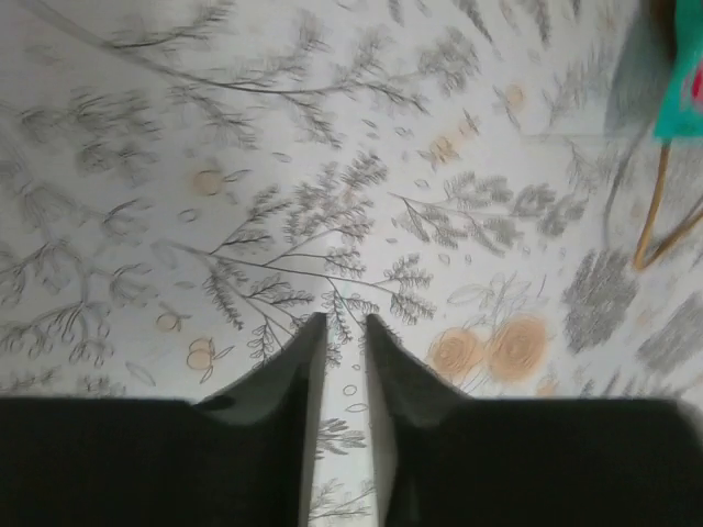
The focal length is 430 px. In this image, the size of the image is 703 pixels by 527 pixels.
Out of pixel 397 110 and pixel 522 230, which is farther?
pixel 522 230

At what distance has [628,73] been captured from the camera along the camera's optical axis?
20.7cm

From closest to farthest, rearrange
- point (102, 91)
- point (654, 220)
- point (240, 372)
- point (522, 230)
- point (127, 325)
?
point (102, 91), point (127, 325), point (240, 372), point (522, 230), point (654, 220)

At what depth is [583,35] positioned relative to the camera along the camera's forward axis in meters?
0.19

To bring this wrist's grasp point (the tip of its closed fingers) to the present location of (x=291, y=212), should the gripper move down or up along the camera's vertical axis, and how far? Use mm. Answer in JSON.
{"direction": "up", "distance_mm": 41}

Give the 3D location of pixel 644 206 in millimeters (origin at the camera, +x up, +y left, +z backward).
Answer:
(35, -162, -237)

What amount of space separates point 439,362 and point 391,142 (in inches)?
4.35

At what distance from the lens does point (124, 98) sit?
0.14m

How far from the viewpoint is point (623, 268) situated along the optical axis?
0.24 meters

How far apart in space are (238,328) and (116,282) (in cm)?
4.8

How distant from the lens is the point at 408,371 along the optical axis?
96 millimetres

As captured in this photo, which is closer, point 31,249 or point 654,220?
point 31,249

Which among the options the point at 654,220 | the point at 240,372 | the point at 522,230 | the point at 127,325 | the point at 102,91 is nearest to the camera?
the point at 102,91

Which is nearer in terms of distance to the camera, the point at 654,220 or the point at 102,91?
the point at 102,91

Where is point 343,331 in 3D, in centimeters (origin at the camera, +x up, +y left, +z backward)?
(-2.7, 0.5, -19.0)

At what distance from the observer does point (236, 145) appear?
0.15 meters

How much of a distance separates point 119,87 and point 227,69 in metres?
0.04

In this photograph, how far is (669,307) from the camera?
271mm

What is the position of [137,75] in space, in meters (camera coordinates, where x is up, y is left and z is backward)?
(0.063, 0.070, -0.136)

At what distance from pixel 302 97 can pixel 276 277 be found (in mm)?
69

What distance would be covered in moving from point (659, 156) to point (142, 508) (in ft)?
0.92

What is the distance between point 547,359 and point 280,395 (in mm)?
208

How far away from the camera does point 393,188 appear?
179 millimetres

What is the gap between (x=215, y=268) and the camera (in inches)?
6.39

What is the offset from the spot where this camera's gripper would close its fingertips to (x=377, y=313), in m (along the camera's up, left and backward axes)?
(-0.001, -0.014, -0.044)

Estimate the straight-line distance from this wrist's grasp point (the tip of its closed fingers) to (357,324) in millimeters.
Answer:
43

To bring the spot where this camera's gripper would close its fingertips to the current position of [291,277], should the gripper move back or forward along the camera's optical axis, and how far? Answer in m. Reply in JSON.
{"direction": "forward", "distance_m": 0.025}
